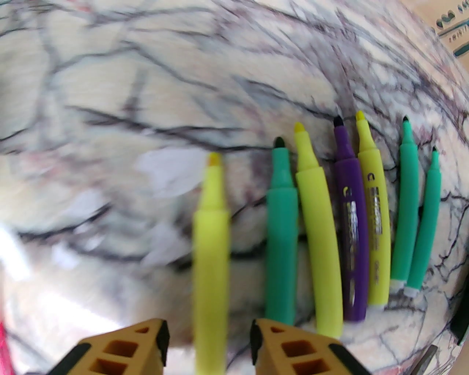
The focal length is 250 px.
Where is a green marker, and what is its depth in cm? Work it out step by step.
Position in the image: (282, 196)
Edge pixels: (267, 230), (298, 231)
Apparent span = sqrt((298 - 267)^2 + (231 - 230)^2) = 31 px
True span ≈ 1.4 cm
Depth = focal length * true span / apparent span = 250 * 1.4 / 31 = 11.3 cm
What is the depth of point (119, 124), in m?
0.12
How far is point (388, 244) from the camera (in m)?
0.11
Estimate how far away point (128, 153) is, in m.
0.12
